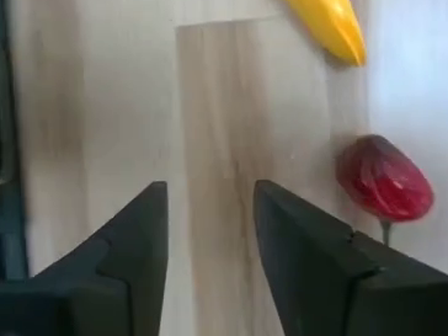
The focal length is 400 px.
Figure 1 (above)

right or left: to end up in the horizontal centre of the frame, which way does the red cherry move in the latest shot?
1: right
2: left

2

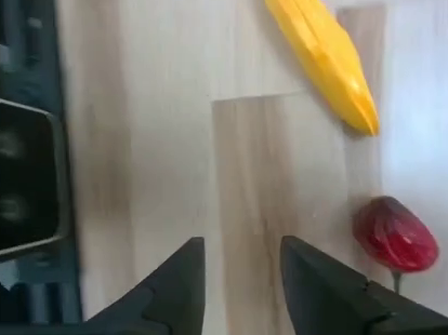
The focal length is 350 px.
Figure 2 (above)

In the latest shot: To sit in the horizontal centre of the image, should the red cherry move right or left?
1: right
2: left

2

